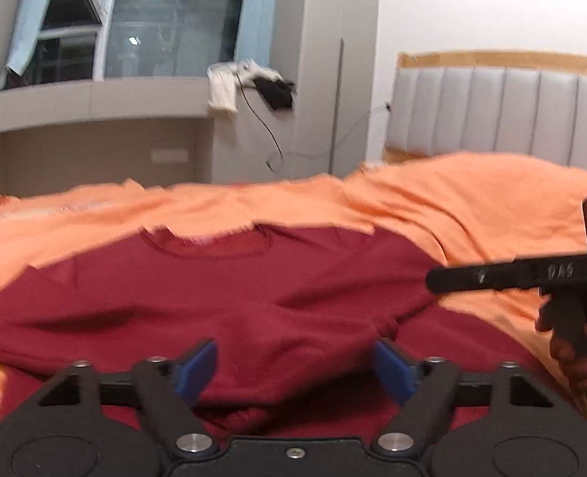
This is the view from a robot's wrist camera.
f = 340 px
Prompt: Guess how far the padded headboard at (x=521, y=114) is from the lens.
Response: 0.98m or so.

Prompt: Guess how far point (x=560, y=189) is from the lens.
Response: 0.54m or so.

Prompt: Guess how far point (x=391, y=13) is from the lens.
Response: 1.74m or so.

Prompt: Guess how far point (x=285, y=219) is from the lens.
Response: 0.56m or so.

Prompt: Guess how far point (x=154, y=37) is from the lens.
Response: 2.04m or so.

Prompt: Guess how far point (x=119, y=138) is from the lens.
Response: 1.89m or so.

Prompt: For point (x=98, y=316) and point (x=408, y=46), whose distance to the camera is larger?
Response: Point (x=408, y=46), it's more distant.

